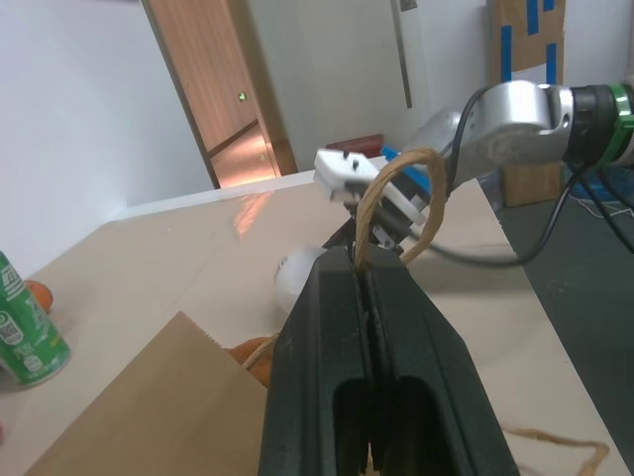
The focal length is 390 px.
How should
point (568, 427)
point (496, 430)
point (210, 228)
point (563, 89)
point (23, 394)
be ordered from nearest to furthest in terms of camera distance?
1. point (496, 430)
2. point (568, 427)
3. point (563, 89)
4. point (23, 394)
5. point (210, 228)

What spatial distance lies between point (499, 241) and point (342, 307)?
14.70 inches

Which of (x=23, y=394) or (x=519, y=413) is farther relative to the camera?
(x=23, y=394)

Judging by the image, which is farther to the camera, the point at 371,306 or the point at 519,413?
the point at 519,413

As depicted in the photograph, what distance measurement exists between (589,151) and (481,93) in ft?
0.298

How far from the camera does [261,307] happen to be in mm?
407

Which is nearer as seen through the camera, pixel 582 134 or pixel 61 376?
pixel 582 134

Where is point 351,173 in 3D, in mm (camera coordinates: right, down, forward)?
(26, -50, 294)

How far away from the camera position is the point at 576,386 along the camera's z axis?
0.239 metres

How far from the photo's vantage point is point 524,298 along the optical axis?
0.314 metres

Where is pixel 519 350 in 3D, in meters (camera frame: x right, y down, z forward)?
(0.142, 0.078, 0.273)

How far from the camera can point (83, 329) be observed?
47.1 cm

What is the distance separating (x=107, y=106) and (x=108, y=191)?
202 millimetres

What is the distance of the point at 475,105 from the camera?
30.3 centimetres

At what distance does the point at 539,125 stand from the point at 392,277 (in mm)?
265

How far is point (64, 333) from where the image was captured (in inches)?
18.63

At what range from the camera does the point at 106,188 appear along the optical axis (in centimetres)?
87.1

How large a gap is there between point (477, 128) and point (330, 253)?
254 millimetres

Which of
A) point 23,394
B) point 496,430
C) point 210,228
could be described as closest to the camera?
point 496,430

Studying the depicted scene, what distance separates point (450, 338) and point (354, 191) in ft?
0.780

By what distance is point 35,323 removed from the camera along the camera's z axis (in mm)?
388

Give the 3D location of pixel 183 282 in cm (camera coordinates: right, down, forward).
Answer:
(-17.3, 5.5, 51.2)

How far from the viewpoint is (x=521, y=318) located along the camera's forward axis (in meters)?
0.297
